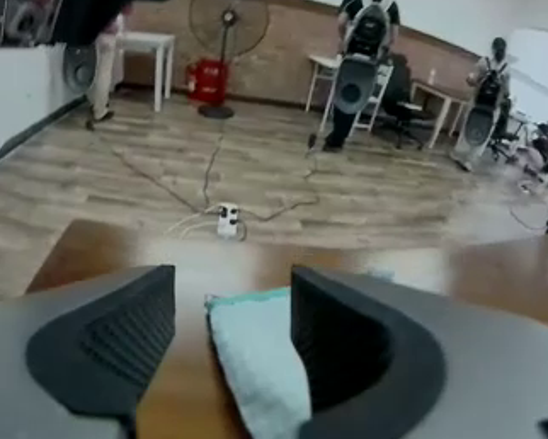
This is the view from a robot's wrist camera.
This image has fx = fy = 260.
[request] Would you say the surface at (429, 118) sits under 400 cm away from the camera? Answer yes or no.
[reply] yes
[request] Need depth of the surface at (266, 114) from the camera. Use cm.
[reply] Roughly 269.1 cm.
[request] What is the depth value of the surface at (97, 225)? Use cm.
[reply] Close to 25.3 cm.
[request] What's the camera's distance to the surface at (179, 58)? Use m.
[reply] I'd estimate 2.339 m.
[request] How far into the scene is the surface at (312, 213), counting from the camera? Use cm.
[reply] 157.4 cm, roughly.
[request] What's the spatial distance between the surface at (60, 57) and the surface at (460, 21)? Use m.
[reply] Roughly 4.697 m.
